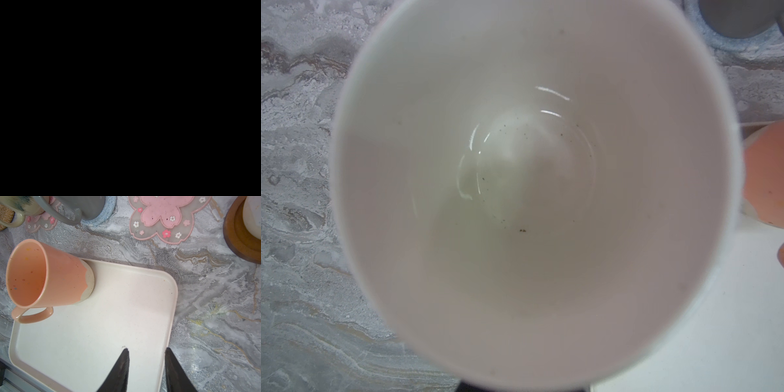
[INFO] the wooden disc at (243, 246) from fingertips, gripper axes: right by 5.6 in / up by 2.8 in / forward by 4.2 in
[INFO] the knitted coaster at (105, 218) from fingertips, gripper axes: left by 3.2 in / up by 4.4 in / forward by 8.4 in
